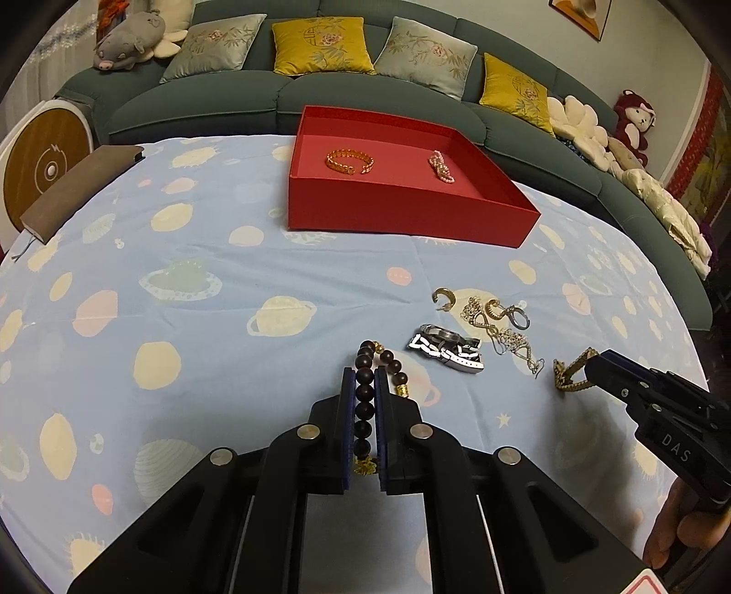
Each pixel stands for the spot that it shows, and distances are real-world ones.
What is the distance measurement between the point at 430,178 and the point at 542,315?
0.716ft

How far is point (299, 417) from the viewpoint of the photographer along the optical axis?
0.137 m

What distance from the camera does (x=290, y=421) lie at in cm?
13.5

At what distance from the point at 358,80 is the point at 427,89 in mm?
283

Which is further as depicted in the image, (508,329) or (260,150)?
(260,150)

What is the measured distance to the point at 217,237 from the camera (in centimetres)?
20.3

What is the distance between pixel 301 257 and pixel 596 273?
0.380 meters

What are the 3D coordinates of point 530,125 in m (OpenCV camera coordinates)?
(0.741, -0.824, 0.928)

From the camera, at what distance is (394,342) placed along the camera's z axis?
177 mm

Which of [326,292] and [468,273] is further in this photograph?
[468,273]

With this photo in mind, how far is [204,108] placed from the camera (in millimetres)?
620

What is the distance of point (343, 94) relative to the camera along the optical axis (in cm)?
69.7

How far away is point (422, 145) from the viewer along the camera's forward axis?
15.30 inches

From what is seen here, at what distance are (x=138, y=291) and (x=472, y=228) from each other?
28.5 cm

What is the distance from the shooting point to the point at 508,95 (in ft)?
3.003

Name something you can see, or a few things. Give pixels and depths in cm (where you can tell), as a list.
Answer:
- silver watch (450, 350): 17.1 cm
- red box (402, 215): 22.2 cm
- band (571, 375)
- bead bracelet (368, 398)
- gold bracelet (350, 161)

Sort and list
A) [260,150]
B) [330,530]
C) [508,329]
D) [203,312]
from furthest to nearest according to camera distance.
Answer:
[260,150], [508,329], [203,312], [330,530]

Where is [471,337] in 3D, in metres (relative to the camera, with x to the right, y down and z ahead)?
(0.074, 0.021, 0.191)
